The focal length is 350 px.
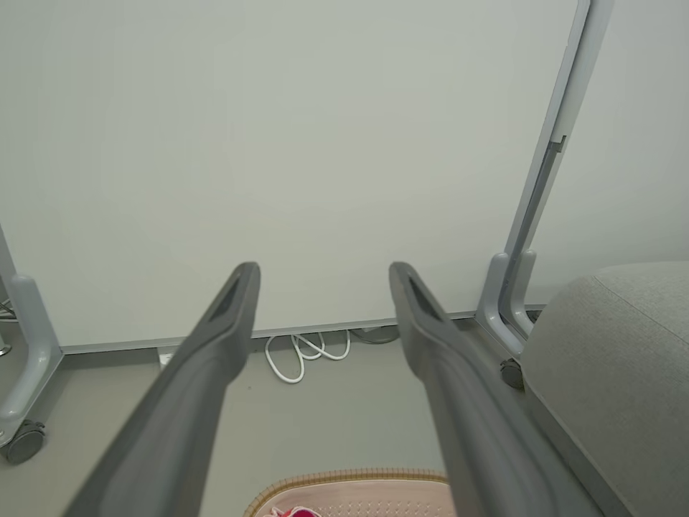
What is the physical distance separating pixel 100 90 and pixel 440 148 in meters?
0.561

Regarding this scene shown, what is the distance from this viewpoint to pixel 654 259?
95.0 centimetres

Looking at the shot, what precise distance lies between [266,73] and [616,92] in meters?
0.682

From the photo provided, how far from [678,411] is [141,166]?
2.589 ft

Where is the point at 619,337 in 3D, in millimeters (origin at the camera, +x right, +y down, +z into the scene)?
(367, 106, 466)

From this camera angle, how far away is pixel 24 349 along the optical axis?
2.495ft

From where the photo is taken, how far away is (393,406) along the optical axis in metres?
0.713

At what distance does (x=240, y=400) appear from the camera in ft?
2.271

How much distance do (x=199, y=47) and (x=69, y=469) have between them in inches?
27.25

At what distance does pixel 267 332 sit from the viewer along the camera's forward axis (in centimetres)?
76.2

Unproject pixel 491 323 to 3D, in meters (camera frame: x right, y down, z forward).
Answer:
(0.356, 0.157, 0.855)

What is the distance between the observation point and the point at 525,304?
92.7 centimetres

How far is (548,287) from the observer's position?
911 mm

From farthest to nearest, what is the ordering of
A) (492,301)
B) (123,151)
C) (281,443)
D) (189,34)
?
(492,301), (281,443), (123,151), (189,34)

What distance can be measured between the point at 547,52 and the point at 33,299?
1022 millimetres

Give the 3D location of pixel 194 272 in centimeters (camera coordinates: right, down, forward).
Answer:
(-28.3, 2.7, 65.5)

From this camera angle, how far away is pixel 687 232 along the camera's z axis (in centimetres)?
92.8

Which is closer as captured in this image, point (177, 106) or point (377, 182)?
point (177, 106)

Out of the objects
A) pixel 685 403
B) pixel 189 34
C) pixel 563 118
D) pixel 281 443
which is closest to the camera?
pixel 685 403

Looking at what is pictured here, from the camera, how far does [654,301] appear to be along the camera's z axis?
0.465 meters

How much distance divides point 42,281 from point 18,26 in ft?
1.332

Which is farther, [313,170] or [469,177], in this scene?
[469,177]

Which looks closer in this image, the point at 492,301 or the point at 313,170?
the point at 313,170
